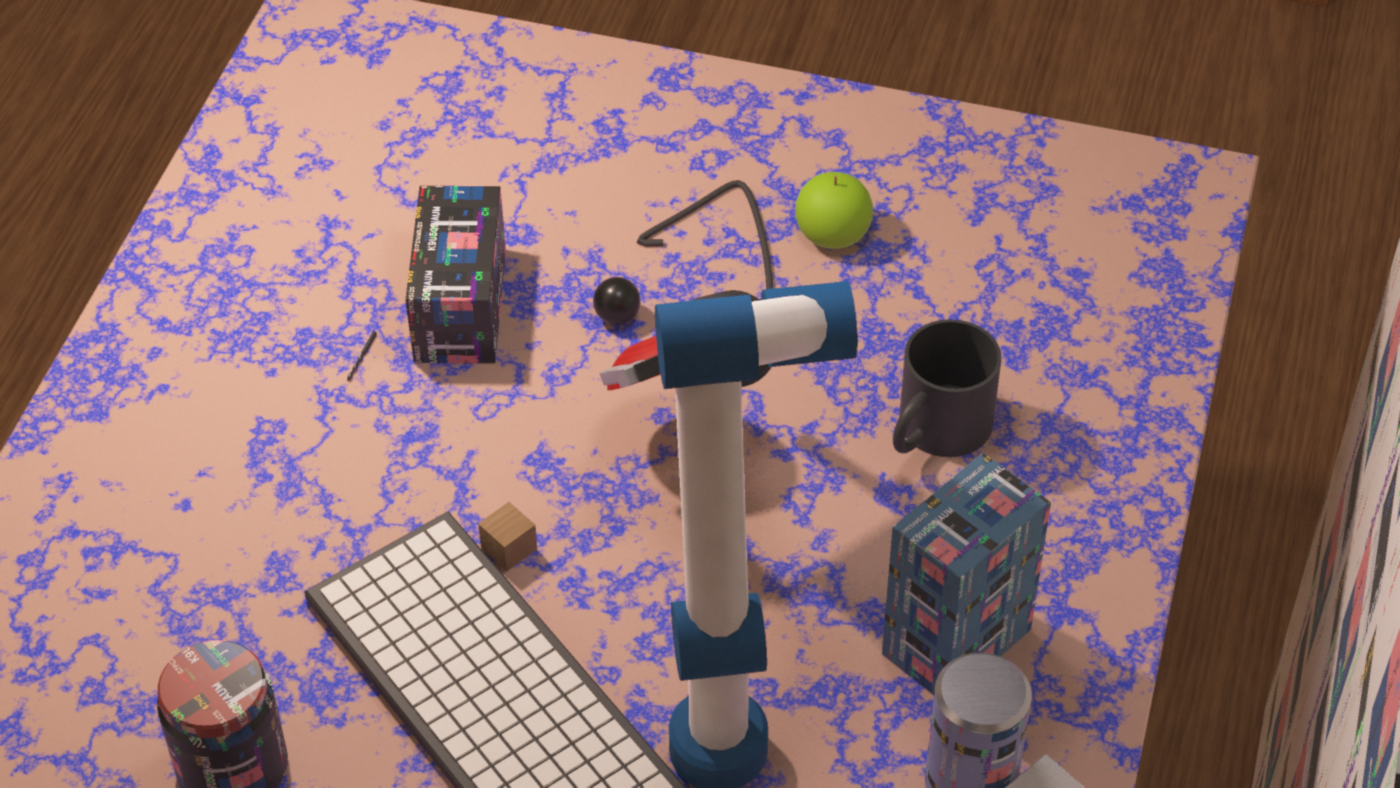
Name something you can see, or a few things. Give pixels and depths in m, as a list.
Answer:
- jar [221,718]: 1.782 m
- box [456,274]: 2.098 m

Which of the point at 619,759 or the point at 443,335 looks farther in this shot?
the point at 443,335

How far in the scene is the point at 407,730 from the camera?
6.251 feet

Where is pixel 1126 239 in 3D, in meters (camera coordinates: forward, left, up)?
(2.227, -0.365, 0.132)

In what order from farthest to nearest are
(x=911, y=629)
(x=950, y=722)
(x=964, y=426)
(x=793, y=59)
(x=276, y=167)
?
1. (x=793, y=59)
2. (x=276, y=167)
3. (x=964, y=426)
4. (x=911, y=629)
5. (x=950, y=722)

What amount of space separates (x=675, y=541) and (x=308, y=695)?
0.306m

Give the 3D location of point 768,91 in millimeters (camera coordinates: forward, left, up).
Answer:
(2349, -62, 273)

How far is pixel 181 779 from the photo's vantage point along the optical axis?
1.845 m

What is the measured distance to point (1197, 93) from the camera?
3.558 metres

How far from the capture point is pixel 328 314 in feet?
7.133

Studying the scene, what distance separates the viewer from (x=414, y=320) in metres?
2.099

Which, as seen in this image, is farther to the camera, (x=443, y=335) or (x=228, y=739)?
(x=443, y=335)

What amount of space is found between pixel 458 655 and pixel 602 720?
0.124 metres

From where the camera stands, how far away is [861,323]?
2165mm

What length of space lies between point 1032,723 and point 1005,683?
5.33 inches

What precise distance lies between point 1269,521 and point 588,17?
122.4cm

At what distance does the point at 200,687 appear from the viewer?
1799 mm

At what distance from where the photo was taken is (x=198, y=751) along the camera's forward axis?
179.5 cm
